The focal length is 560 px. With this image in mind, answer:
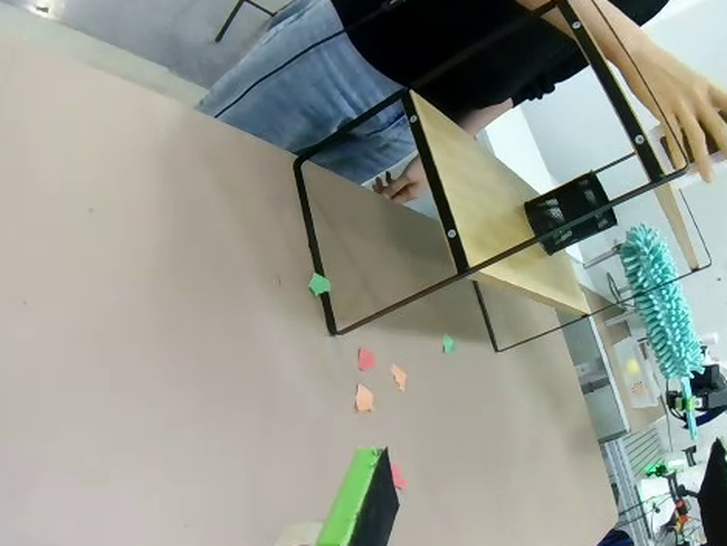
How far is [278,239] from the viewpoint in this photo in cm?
55.7

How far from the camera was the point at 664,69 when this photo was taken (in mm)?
482

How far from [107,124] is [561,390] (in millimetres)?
990

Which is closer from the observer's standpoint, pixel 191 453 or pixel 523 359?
pixel 191 453

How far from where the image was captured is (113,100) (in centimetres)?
44.3

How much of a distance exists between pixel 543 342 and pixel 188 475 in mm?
919

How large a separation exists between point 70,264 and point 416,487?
410mm

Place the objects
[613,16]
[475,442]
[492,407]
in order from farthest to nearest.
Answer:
1. [492,407]
2. [475,442]
3. [613,16]

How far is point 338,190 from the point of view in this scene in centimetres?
69.5

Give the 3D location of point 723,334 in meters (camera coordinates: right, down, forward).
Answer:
(2.081, 0.338, 2.782)

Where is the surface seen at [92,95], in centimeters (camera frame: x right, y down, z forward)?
(-23.2, -15.2, 42.5)

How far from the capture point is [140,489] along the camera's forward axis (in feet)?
1.070

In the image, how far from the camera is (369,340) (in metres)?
0.617

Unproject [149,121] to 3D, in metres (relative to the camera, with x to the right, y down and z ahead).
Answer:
(-0.194, -0.137, 0.471)

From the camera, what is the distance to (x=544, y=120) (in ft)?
8.345

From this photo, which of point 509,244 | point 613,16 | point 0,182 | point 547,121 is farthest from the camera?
point 547,121

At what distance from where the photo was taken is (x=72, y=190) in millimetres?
376

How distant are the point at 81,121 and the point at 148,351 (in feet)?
0.637

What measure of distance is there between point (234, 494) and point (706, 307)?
3271 mm

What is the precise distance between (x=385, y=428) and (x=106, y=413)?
1.025 ft

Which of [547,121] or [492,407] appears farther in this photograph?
[547,121]

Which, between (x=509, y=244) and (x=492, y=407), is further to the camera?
(x=492, y=407)

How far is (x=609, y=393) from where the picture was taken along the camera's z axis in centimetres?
178.0
